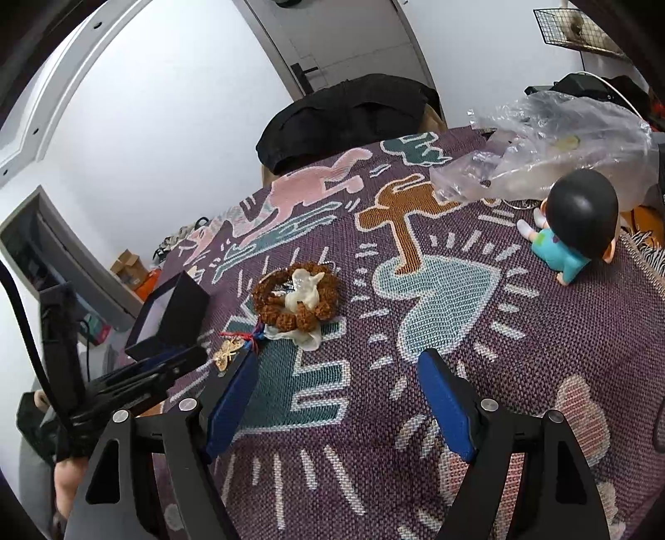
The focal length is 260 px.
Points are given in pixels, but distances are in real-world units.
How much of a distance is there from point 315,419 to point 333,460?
3.3 cm

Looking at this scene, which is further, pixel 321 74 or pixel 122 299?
pixel 122 299

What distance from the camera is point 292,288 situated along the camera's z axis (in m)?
0.26

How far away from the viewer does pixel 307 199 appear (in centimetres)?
42.6

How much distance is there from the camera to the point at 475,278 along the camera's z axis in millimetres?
188

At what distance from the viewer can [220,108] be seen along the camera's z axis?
1.24 metres

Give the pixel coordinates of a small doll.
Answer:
(577,224)

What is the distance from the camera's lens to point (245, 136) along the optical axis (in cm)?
140.4

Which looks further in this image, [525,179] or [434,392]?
[525,179]

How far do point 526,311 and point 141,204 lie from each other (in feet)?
7.94

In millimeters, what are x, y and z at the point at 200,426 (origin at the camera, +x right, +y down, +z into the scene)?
(-44, 46, 65)

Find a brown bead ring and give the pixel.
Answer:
[295,299]

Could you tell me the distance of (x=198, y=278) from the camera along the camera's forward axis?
417mm

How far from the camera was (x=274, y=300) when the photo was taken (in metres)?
0.22

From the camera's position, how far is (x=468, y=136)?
344 mm

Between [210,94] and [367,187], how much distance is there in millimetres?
1590

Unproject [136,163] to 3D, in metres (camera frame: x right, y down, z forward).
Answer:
(-1.554, -0.958, 1.364)

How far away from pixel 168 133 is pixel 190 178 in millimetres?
410

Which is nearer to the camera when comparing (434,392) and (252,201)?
(434,392)

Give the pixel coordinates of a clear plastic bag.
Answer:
[560, 141]
